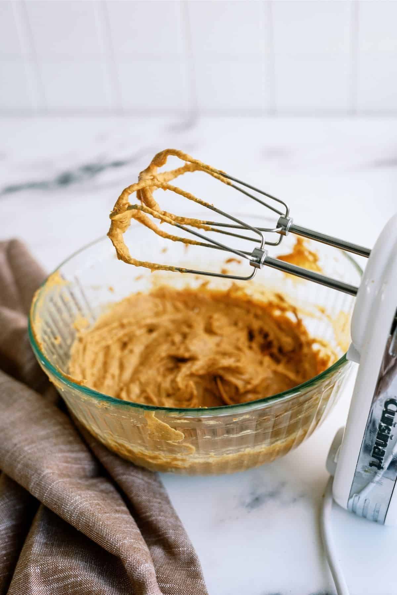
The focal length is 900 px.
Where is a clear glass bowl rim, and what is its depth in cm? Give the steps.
Location: (173, 409)
Edges: (32, 347), (344, 364)
Apparent span = √((344 - 32)² + (364 - 347)²) = 312 px
True span ≈ 22.1 cm
Distance = focal length × true span / apparent span = 900 × 22.1 / 312 = 63.8 cm
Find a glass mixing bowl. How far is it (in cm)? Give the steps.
Location: (172, 425)
Edges: (29, 325), (341, 387)
Apparent span = √((341 - 29)² + (387 - 325)²) = 318 px
True span ≈ 24.4 cm
Distance = focal length × true span / apparent span = 900 × 24.4 / 318 = 69.1 cm
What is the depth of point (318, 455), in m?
0.724
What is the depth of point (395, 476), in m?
0.618
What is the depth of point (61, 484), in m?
0.676
